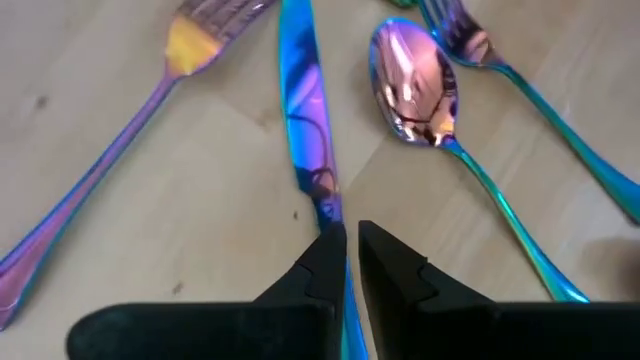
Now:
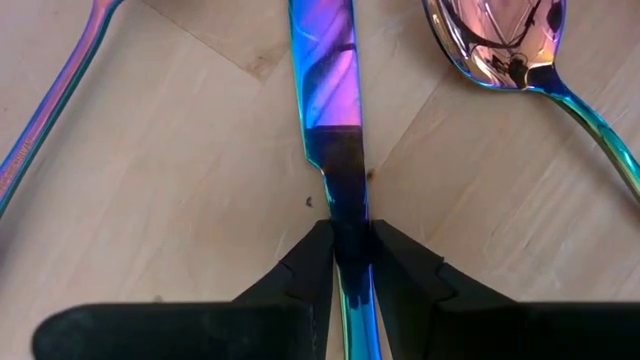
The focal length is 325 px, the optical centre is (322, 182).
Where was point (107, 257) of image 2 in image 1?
[146, 251]
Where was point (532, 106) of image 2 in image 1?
[440, 158]
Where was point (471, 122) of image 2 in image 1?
[403, 166]
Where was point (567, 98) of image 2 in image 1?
[463, 154]
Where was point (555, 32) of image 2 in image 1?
[453, 116]
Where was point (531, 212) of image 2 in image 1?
[441, 227]
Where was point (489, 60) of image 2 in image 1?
[413, 128]
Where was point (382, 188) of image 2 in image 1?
[345, 207]
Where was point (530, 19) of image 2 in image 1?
[436, 107]
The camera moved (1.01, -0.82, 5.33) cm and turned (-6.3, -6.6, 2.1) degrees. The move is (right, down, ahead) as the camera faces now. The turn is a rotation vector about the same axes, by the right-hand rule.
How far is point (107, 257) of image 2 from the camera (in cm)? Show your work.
Match in image 1: (146, 251)
Lens distortion: small
With the camera's turn undone = (146, 251) rotated by (6.3, 6.6, -2.1) degrees = (196, 217)
Shift in x = 196 - 107 = 89 px
Pixels from centre = 196 - 322 = -126 px
Depth = (focal length × move right - pixels from centre × move ahead) / shift = (325 × 1.01 - (-126) × 5.33) / 89 = (328.25 - (-671.58)) / 89 = 999.83 / 89 = 11.2 cm
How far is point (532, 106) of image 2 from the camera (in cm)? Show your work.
Match in image 1: (440, 158)
Lens distortion: small
With the camera's turn undone = (440, 158) rotated by (6.3, 6.6, -2.1) degrees = (485, 114)
Shift in x = 485 - 532 = -47 px
Pixels from centre = 485 - 322 = 163 px
Depth = (focal length × move right - pixels from centre × move ahead) / shift = (325 × 1.01 - 163 × 5.33) / (-47) = (328.25 - 868.79) / (-47) = -540.54 / (-47) = 11.5 cm
